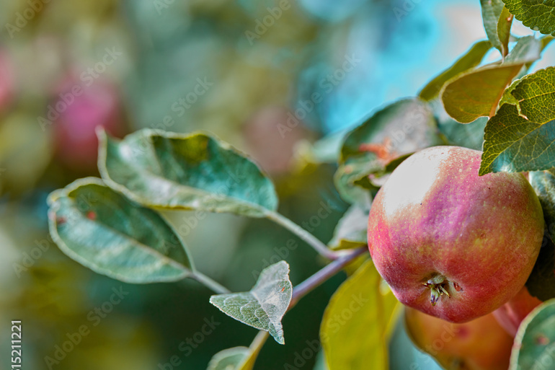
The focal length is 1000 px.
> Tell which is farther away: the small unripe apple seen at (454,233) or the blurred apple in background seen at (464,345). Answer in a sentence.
Measured from the camera, the farther of the small unripe apple seen at (454,233) and the blurred apple in background seen at (464,345) is the blurred apple in background.
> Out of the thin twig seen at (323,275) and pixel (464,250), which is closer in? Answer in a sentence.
When the thin twig seen at (323,275) and pixel (464,250) are compared by distance to the camera, the closer is pixel (464,250).
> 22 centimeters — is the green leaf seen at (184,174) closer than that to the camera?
no
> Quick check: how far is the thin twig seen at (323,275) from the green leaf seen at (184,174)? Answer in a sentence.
A straight line from the thin twig seen at (323,275) to the green leaf seen at (184,174) would be 7.9 centimeters long.
